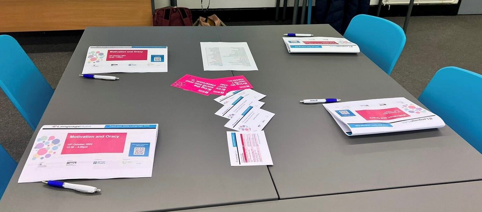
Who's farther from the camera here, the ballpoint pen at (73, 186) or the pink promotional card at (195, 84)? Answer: The pink promotional card
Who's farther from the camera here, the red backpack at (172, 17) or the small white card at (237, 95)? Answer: The red backpack
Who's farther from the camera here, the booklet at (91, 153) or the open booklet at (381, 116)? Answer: The open booklet
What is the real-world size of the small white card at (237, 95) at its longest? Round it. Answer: Approximately 6 inches
